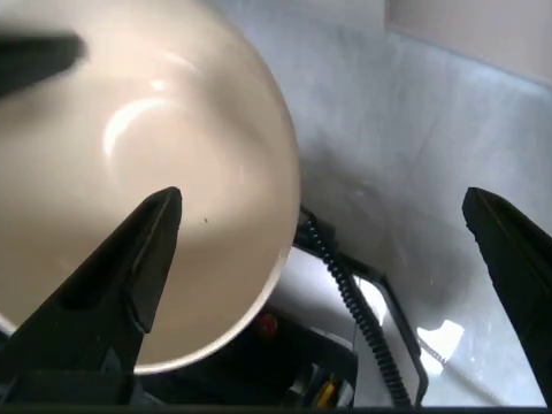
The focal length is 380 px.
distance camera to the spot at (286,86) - 0.708 m
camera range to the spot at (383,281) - 0.491 m
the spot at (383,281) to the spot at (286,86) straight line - 0.410 m
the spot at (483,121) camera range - 0.633 m
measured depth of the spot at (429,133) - 0.657 m
